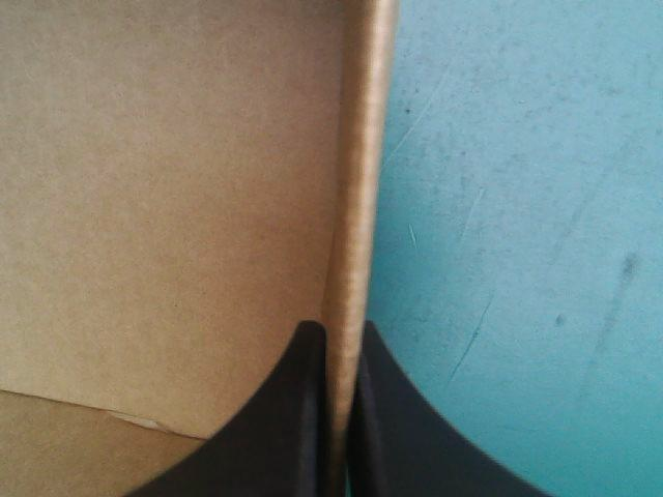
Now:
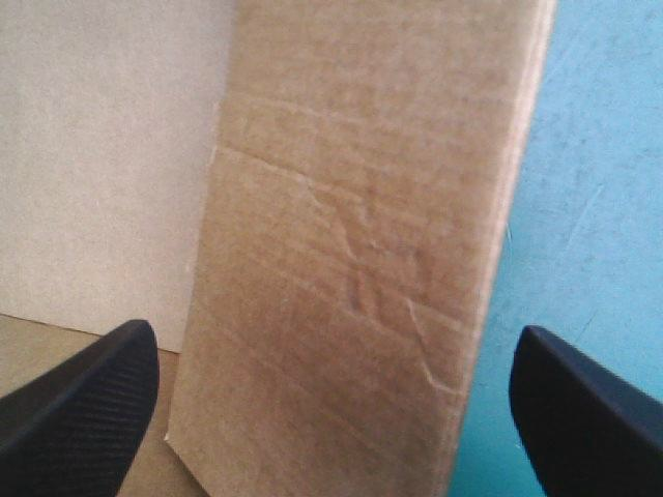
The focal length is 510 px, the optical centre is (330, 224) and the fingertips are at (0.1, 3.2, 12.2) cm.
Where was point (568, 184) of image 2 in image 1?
[455, 190]
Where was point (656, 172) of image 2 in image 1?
[525, 173]
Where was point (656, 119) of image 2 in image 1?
[519, 130]
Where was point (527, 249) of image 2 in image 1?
[429, 247]
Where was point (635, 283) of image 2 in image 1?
[521, 267]
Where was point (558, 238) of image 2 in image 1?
[453, 236]
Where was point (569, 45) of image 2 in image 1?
[442, 76]
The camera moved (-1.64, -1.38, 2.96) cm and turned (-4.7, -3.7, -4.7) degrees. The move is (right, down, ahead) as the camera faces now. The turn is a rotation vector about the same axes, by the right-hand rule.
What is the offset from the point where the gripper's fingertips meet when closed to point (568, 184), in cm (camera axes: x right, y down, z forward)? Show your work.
In image 1: (455, 190)
Lens distortion: small
Without the rotation = (455, 190) rotated by (4.7, 3.7, 4.7) degrees = (496, 159)
Shift in x = 496 − 568 = -72 px
Pixels from centre = 496 − 330 = 166 px
Depth = (focal length × move right − pixels from centre × move ahead) ÷ shift = (510 × (-1.64) − 166 × 2.96) ÷ (-72) = (-836.4 − 491.36) ÷ (-72) = -1327.76 ÷ (-72) = 18.4 cm
Right of the camera = (x − centre x) × depth ÷ focal length = (568 − 330) × 18.4 ÷ 510 = 8.6 cm
Down from the camera = (y − centre y) × depth ÷ focal length = (184 − 224) × 18.4 ÷ 510 = -1.4 cm
From the fingertips = (right, down, depth) − fingertips = (8.6, -1.4, 18.4) − (0.1, 3.2, 12.2) = (8.5, -4.6, 6.2) cm
Would the fingertips close on that exact spot? no
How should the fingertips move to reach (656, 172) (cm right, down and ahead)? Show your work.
In image 1: (525, 173)
Lens distortion: small
Without the rotation = (525, 173) rotated by (4.7, 3.7, 4.7) degrees = (572, 147)
Shift in x = 572 − 656 = -84 px
Pixels from centre = 572 − 330 = 242 px
Depth = (focal length × move right − pixels from centre × move ahead) ÷ shift = (510 × (-1.64) − 242 × 2.96) ÷ (-84) = (-836.4 − 716.32) ÷ (-84) = -1552.72 ÷ (-84) = 18.5 cm
Right of the camera = (x − centre x) × depth ÷ focal length = (656 − 330) × 18.5 ÷ 510 = 11.8 cm
Down from the camera = (y − centre y) × depth ÷ focal length = (172 − 224) × 18.5 ÷ 510 = -1.9 cm
From the fingertips = (right, down, depth) − fingertips = (11.8, -1.9, 18.5) − (0.1, 3.2, 12.2) = (11.7, -5.1, 6.3) cm
Would the fingertips close on that exact spot? no
